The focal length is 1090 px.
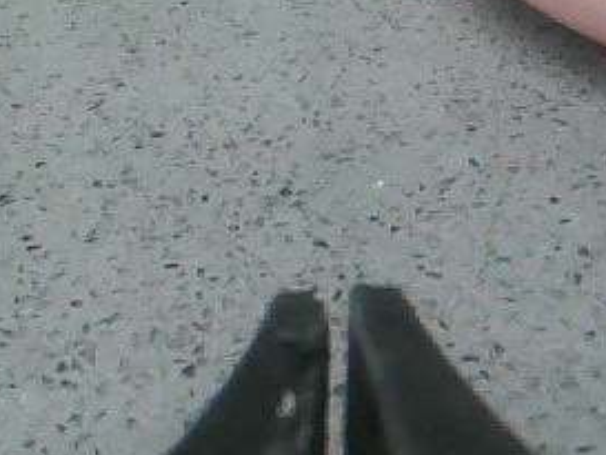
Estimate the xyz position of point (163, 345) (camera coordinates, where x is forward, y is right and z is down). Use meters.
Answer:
(0.187, -0.023, 0.019)

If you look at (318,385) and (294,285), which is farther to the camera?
(294,285)

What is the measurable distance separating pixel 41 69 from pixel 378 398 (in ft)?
0.608

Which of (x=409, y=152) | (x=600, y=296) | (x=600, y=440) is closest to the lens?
(x=600, y=440)

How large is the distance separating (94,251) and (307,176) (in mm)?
44

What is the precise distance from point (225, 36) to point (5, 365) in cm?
10.7

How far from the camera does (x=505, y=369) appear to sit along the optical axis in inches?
7.03

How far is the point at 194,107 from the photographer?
0.240 metres

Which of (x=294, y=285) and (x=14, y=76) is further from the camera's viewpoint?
(x=14, y=76)

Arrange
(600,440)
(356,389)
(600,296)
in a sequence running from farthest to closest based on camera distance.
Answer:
(600,296), (600,440), (356,389)

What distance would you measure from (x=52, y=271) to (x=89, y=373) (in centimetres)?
2.7

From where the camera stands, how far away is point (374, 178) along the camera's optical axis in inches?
8.57

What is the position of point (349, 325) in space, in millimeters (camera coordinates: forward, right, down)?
(104, 4, 9)

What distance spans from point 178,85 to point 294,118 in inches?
1.19

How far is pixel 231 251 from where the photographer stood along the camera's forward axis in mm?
203

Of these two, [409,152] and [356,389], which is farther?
[409,152]

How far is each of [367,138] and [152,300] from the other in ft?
0.199

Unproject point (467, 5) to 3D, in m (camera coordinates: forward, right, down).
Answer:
(0.269, 0.041, -0.055)

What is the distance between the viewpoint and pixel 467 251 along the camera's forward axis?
0.200 metres

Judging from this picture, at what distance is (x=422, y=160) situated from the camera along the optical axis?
22.1cm

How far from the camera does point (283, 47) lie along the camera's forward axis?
0.845 ft

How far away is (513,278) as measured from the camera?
194 mm

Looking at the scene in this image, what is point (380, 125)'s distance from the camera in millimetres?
231
